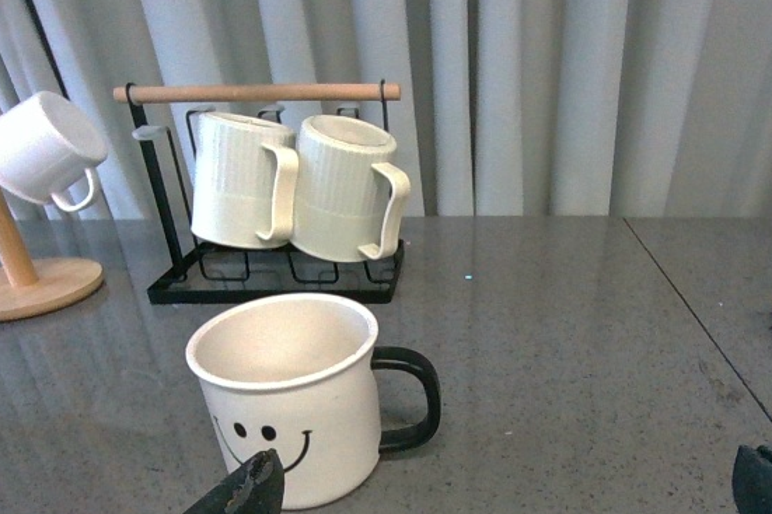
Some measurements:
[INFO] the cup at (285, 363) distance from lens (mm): 335
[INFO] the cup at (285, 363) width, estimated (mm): 111
